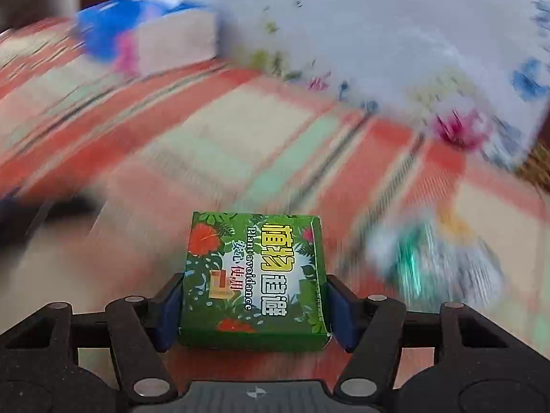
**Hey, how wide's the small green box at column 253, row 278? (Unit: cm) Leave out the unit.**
5.3

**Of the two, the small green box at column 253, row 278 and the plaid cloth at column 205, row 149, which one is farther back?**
plaid cloth

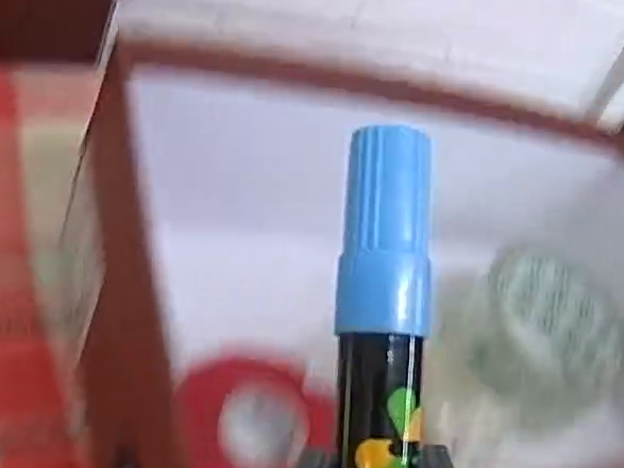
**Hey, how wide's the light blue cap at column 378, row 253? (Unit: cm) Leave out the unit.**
1.4

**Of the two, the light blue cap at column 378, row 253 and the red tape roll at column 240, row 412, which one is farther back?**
red tape roll

